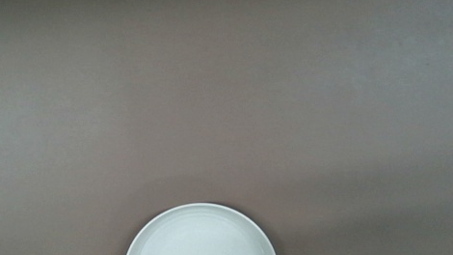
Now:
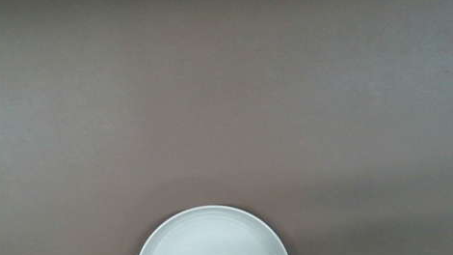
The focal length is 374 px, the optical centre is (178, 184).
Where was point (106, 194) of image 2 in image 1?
[93, 195]
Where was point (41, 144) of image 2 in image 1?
[28, 147]
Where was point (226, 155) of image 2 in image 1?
[210, 153]
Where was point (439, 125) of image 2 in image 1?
[422, 117]
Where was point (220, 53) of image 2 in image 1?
[201, 52]
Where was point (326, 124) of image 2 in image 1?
[309, 119]
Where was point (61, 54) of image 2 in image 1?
[44, 57]
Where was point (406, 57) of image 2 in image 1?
[387, 51]
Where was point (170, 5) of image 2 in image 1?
[150, 5]
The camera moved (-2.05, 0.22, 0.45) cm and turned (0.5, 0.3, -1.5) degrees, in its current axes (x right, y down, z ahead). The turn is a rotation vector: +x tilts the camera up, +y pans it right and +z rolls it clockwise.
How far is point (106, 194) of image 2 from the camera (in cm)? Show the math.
Same point in image 1: (93, 195)
Lens distortion: small
Corrected for the turn = (93, 195) rotated by (-0.5, -0.3, 1.5) degrees = (91, 196)
Disparity in x = 91 - 106 = -15 px
Pixels from centre = 91 - 178 = -87 px
Depth = (focal length * move right - pixels from centre * move ahead) / disparity = (374 * (-2.05) - (-87) * 0.45) / (-15) = (-766.7 - (-39.15)) / (-15) = -727.55 / (-15) = 48.5 cm
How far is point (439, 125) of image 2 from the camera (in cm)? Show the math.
Same point in image 1: (422, 117)
Lens distortion: small
Corrected for the turn = (422, 117) rotated by (-0.5, -0.3, 1.5) degrees = (420, 127)
Disparity in x = 420 - 439 = -19 px
Pixels from centre = 420 - 178 = 242 px
Depth = (focal length * move right - pixels from centre * move ahead) / disparity = (374 * (-2.05) - 242 * 0.45) / (-19) = (-766.7 - 108.9) / (-19) = -875.6 / (-19) = 46.1 cm
